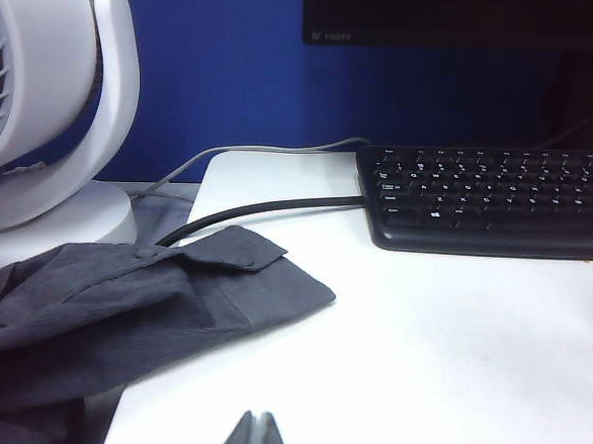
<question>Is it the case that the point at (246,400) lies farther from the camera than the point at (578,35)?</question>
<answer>no</answer>
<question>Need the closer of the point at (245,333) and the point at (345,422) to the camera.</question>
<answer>the point at (345,422)</answer>
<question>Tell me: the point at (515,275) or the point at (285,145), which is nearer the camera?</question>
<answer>the point at (515,275)</answer>
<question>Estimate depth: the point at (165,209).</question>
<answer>0.499 m</answer>
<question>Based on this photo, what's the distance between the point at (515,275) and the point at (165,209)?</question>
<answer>0.348 m</answer>
